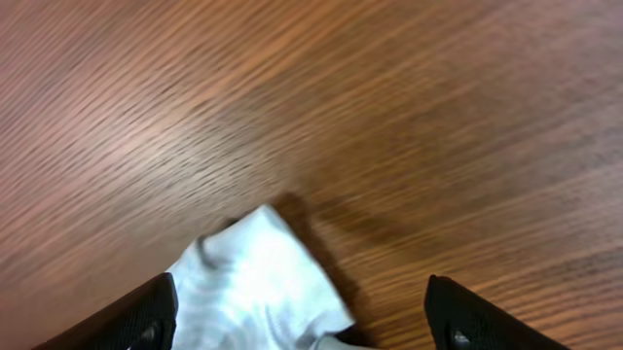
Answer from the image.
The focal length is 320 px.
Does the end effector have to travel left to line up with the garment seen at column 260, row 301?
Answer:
yes
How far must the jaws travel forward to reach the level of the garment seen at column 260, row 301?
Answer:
0.033 m
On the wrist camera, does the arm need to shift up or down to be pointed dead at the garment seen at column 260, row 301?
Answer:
down
